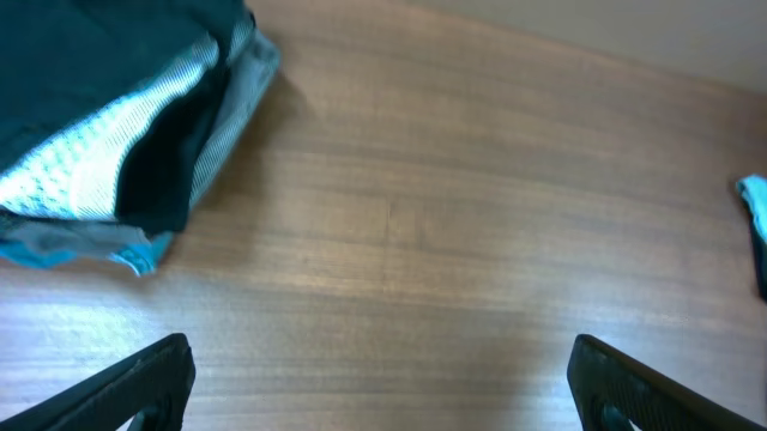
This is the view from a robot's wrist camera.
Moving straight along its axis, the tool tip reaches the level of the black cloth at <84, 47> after 0.212 m.
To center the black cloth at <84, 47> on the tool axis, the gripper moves 0.202 m to the left and 0.061 m up.
